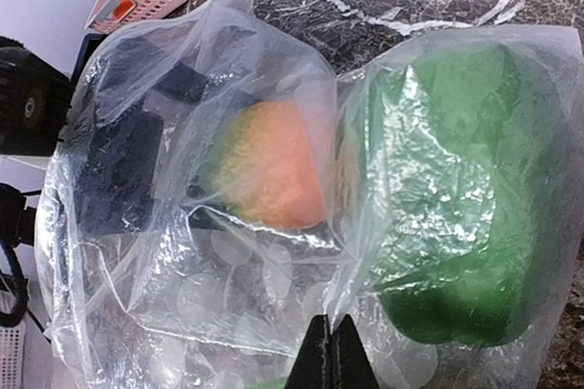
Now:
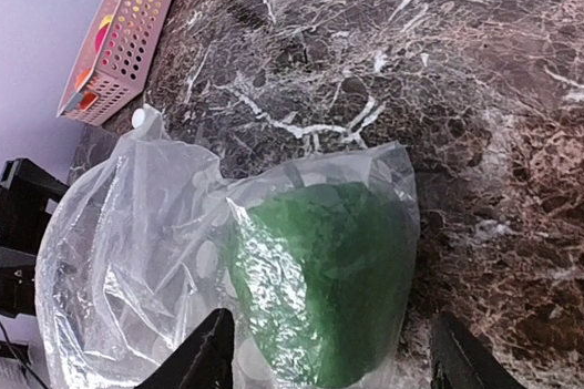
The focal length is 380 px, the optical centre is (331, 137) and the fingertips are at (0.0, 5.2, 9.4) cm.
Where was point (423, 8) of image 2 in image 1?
out of view
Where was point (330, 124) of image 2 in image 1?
[450, 20]
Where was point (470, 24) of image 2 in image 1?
out of view
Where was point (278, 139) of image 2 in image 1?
[376, 36]
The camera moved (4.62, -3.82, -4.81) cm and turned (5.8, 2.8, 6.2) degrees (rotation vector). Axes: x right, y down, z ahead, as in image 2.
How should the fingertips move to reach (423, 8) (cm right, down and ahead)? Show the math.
In image 1: out of view, so can't triangulate
Depth ≈ 22.0 cm
Right of the camera ≈ 5.7 cm
Down from the camera ≈ -7.9 cm
From the fingertips = (right, down, depth) - fingertips = (5.7, -7.9, 22.0) - (0.0, 5.2, 9.4) = (5.7, -13.1, 12.6) cm
Between the fingers? no
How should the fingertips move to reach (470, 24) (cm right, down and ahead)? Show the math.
In image 1: out of view, so can't triangulate
Depth ≈ 19.5 cm
Right of the camera ≈ 7.7 cm
Down from the camera ≈ -6.2 cm
From the fingertips = (right, down, depth) - fingertips = (7.7, -6.2, 19.5) - (0.0, 5.2, 9.4) = (7.7, -11.4, 10.1) cm
Between the fingers? no
